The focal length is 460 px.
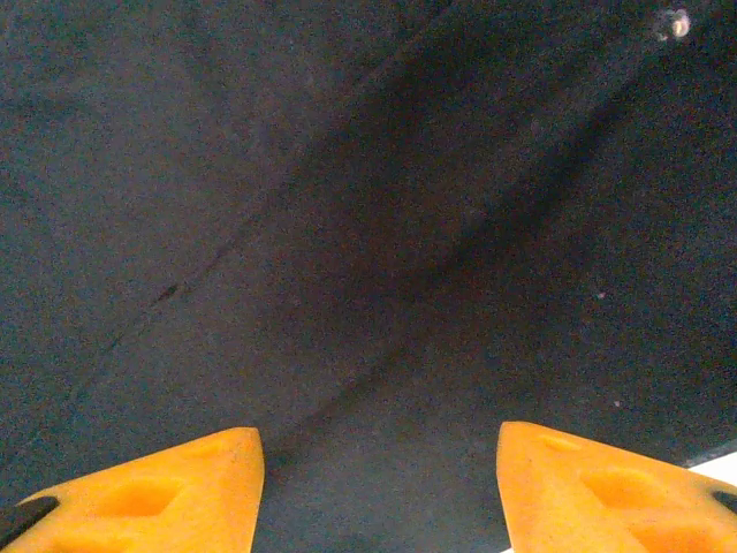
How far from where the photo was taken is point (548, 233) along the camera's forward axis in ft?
0.415

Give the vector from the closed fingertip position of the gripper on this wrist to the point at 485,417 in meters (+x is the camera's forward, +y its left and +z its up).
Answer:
(0.038, -0.032, -0.005)

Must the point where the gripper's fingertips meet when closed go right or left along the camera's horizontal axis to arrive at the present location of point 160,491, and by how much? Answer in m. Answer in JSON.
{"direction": "left", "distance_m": 0.034}

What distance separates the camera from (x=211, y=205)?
166 mm

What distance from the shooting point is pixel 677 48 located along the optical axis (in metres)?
0.117

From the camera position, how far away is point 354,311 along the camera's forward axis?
14.5 centimetres

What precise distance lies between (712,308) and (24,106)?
0.269 metres

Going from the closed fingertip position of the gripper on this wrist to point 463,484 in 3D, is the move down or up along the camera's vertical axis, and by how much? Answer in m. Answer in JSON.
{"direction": "down", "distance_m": 0.025}

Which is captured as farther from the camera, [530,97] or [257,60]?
[257,60]

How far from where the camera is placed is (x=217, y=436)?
3.33 inches

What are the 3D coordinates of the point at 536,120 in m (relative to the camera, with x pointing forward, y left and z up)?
(0.129, -0.048, 0.046)

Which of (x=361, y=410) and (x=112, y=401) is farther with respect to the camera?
(x=112, y=401)

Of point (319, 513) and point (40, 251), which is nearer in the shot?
point (319, 513)

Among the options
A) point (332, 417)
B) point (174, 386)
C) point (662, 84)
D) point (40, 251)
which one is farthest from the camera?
point (40, 251)

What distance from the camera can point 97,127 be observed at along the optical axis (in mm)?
186

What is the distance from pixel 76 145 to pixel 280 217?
0.344 feet

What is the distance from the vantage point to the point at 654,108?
0.119m

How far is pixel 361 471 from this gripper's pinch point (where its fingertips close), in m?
0.056

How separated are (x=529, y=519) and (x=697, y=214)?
0.293ft

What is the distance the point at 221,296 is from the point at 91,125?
0.097m

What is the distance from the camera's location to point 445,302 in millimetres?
136

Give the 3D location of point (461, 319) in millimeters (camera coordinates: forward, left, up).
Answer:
(134, -27, -11)

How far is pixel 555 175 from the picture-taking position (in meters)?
0.126

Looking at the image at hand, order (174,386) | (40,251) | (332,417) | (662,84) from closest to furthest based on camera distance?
(662,84)
(332,417)
(174,386)
(40,251)

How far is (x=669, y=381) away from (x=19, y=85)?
27.5 centimetres

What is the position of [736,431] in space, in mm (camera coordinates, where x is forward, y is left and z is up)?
(111, -91, -37)
